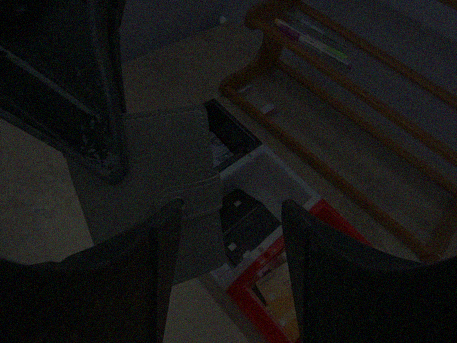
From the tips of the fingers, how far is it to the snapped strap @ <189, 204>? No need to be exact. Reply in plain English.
Right now, the snapped strap @ <189, 204> is 1 in from the gripper tips.
